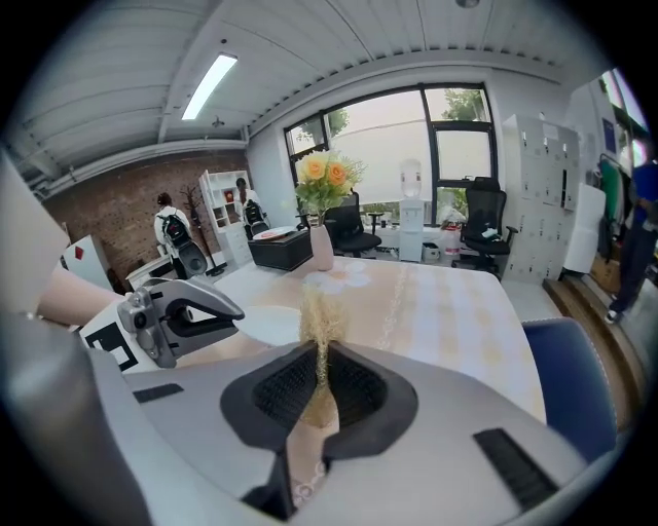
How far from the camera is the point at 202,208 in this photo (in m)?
2.35

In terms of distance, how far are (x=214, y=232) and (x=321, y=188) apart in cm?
321.7

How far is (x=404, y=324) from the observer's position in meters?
0.23

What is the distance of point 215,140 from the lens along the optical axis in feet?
6.79

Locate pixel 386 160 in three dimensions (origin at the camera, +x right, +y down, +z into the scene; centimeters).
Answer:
(94.0, -162.2, 203.0)

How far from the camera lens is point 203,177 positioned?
6.997ft

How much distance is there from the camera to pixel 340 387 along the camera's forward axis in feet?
0.28

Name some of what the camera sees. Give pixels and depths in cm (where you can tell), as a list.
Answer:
- scrubber (321,316): 11.0 cm
- plate (261,325)

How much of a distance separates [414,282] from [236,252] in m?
2.98

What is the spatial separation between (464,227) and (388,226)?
3.512ft

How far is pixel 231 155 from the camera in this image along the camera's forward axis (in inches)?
102.51

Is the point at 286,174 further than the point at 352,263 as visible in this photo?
Yes

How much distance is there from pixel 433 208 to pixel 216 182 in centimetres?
376.7

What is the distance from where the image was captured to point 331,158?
0.26 metres

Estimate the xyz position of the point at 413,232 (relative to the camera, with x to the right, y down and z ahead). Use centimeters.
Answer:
(113.3, -42.6, 179.9)

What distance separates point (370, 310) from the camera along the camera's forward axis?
27.2cm

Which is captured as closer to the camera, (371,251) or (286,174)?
(371,251)

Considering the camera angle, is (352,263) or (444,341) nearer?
(444,341)
